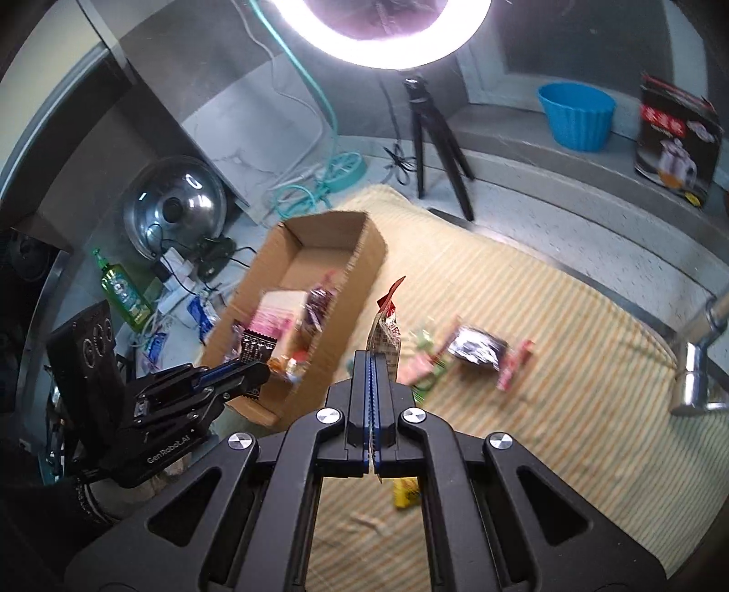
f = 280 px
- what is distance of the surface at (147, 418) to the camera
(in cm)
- 12.9 cm
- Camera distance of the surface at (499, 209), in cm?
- 36.9 cm
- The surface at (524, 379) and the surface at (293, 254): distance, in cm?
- 35.9 cm
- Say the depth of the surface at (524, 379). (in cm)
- 20.8 cm
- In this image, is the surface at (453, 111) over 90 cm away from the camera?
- No
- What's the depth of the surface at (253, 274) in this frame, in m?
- 0.376 m
